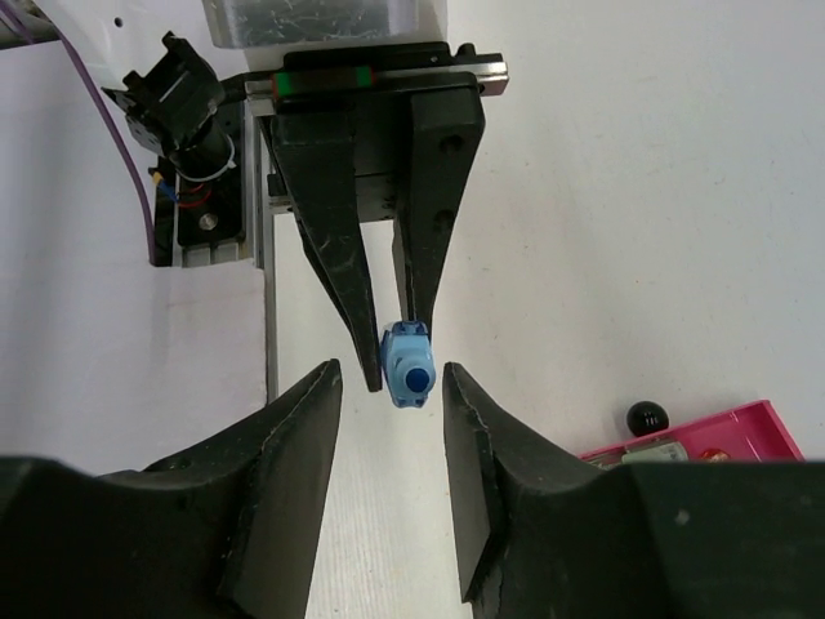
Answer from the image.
[request] The round black knob at (646, 415) less wide than 0.049 metres? Write 1 for yes and 0 for no.
[reply] 1
[request] Need depth of the round black knob at (646, 415) from the camera. Reply in plain English.
[reply] Its depth is about 0.384 metres.
